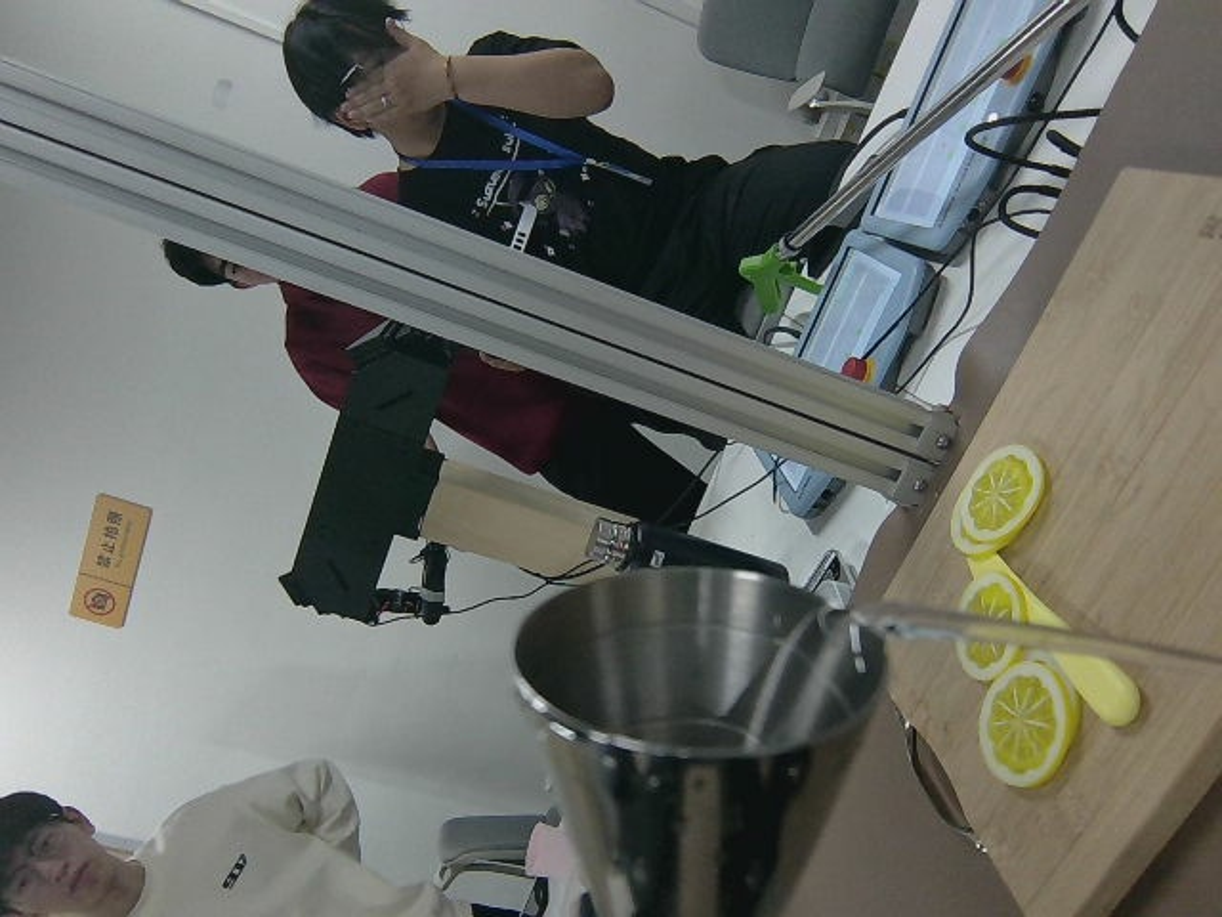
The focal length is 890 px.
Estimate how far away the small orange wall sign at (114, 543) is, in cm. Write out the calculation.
Physical size ~ 37.4 cm
Opposite edges: (95, 621), (125, 500)
Size in pixels = sqrt((125 - 95)**2 + (621 - 500)**2) = 125 px
Distance = focal length * physical size / size in pixels = 890 * 37.4 / 125 = 266.3 cm
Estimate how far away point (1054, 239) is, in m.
0.557
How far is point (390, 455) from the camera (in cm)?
120.7
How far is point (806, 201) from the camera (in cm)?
133.9
